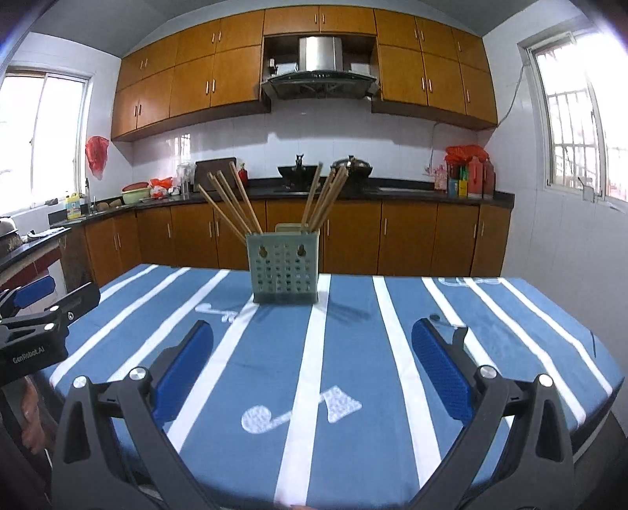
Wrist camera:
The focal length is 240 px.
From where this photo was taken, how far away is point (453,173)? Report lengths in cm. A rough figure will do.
181 cm.

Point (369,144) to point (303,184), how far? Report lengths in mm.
738 mm.

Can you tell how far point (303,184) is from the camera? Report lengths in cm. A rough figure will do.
171 cm.

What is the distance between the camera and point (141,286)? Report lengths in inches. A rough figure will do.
20 in.

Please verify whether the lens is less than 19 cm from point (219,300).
No.

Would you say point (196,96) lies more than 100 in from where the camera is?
No.

